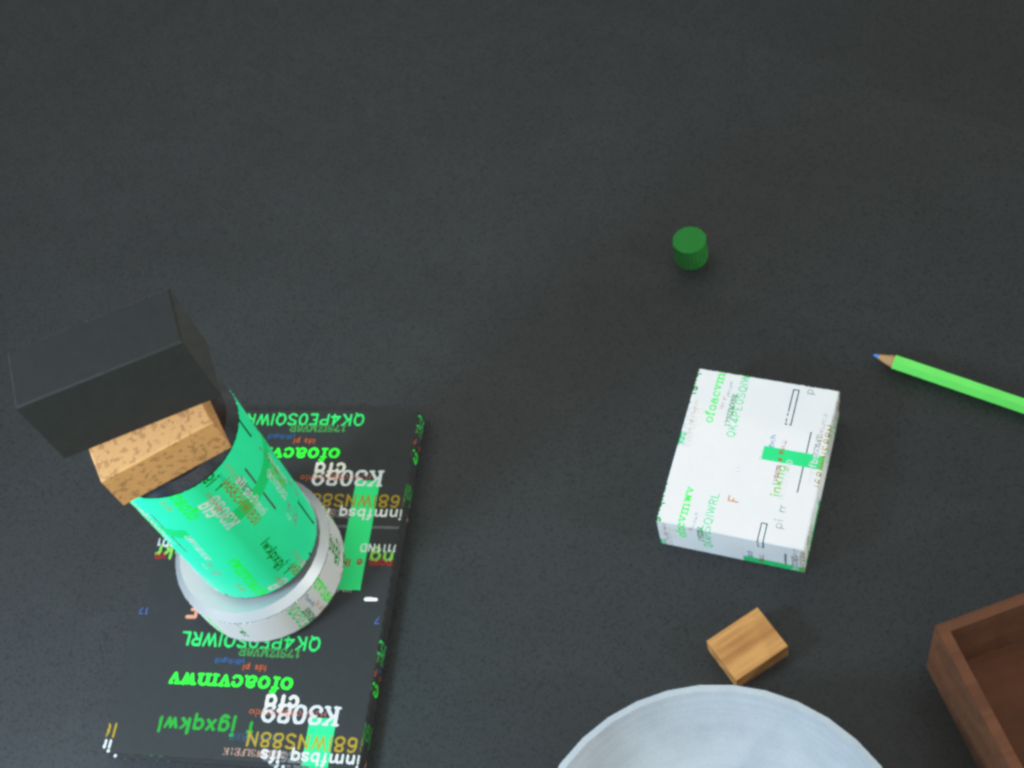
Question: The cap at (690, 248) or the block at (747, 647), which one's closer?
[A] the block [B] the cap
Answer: A

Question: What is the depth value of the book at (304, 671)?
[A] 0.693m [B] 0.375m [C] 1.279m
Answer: A

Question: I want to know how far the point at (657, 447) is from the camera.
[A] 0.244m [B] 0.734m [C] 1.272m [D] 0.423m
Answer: B

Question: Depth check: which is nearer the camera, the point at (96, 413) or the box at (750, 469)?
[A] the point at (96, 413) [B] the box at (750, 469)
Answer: A

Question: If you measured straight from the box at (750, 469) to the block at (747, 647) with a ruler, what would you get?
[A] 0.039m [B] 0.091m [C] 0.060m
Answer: B

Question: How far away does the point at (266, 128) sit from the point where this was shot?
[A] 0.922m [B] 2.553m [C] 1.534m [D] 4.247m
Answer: A

